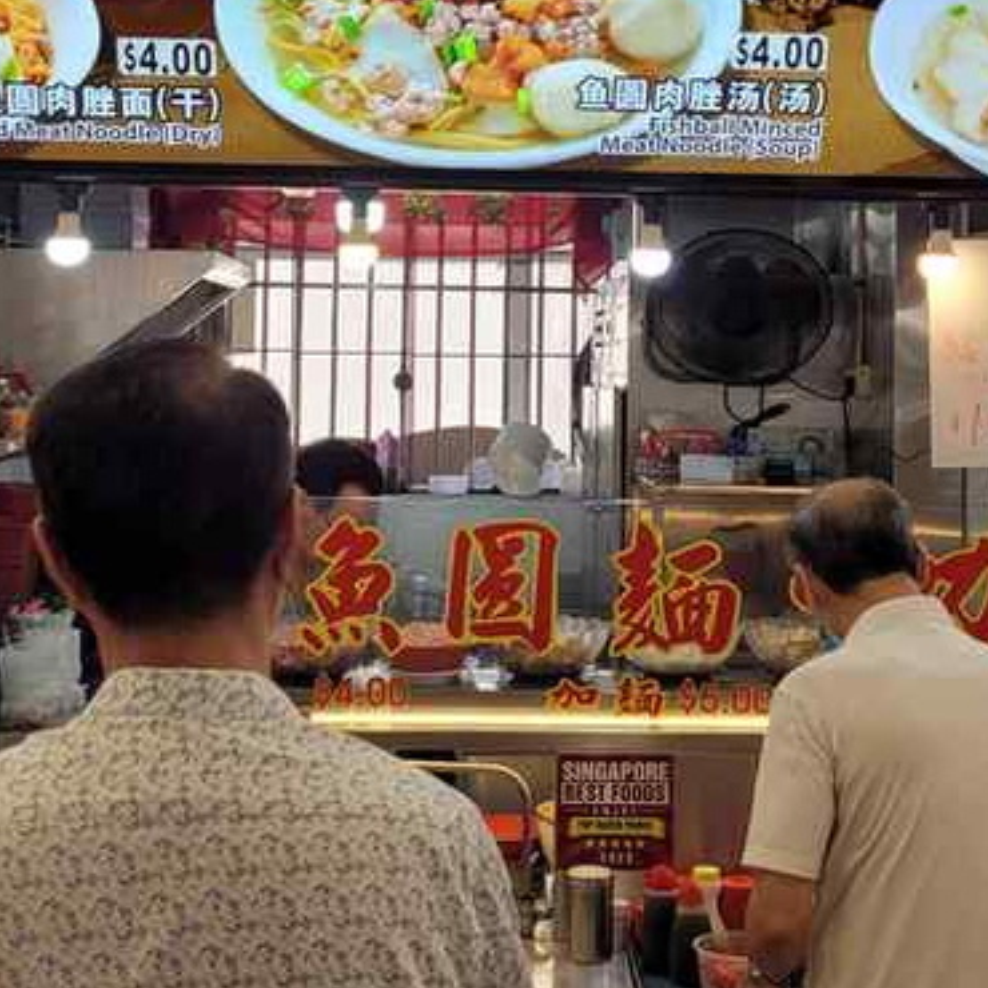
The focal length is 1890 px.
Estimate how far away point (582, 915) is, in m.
4.129
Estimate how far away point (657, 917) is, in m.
4.016
